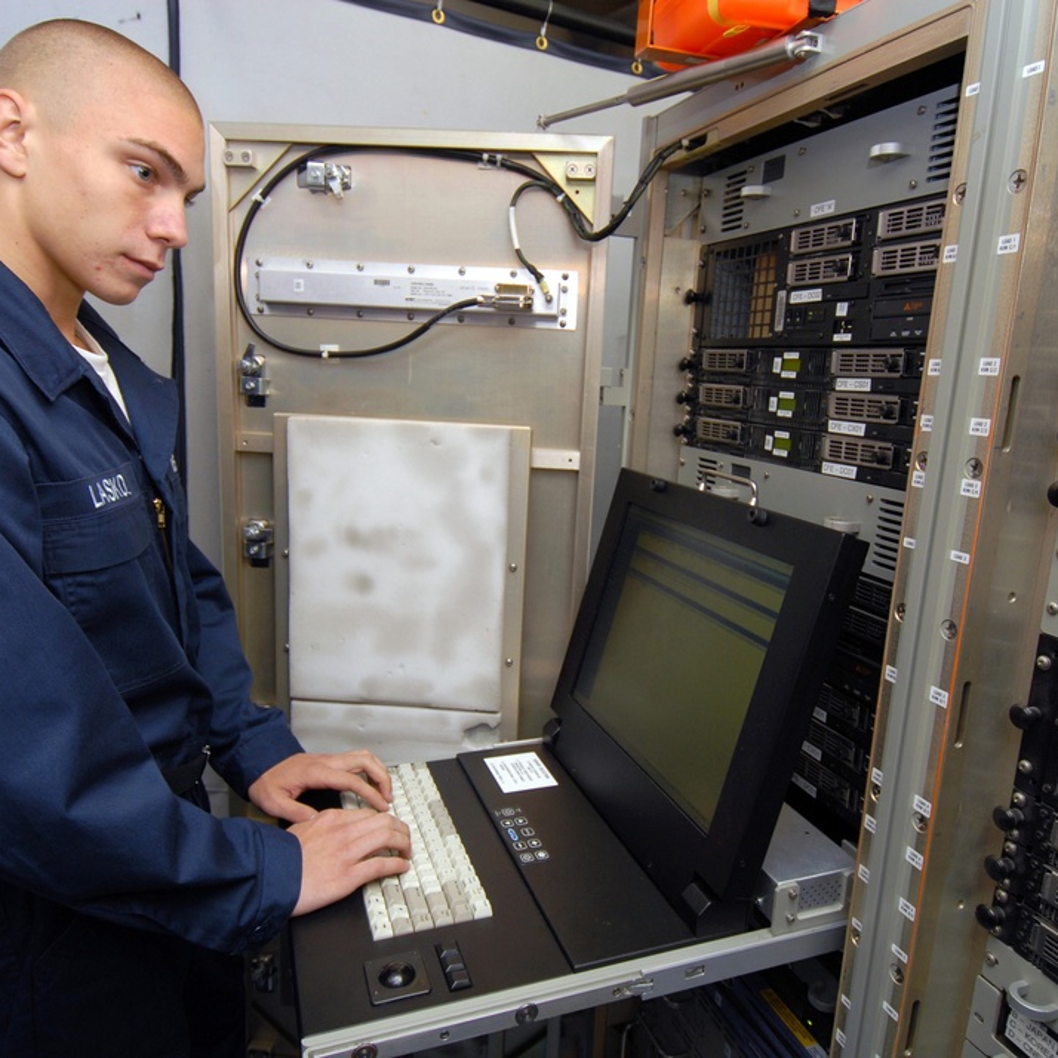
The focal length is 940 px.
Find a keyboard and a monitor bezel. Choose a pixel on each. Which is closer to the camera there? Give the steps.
Keyboard: at (430, 866), depth: about 85.8 cm
Monitor bezel: at (765, 731), depth: about 74.7 cm
Comparison: 74.7 < 85.8
Closer to the camera: monitor bezel
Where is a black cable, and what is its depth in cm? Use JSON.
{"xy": [451, 157], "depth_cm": 120.2}
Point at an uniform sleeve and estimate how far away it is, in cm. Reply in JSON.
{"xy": [231, 686], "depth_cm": 109.1}
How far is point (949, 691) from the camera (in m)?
0.724
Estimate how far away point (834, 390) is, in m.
0.968
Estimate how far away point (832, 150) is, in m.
0.969
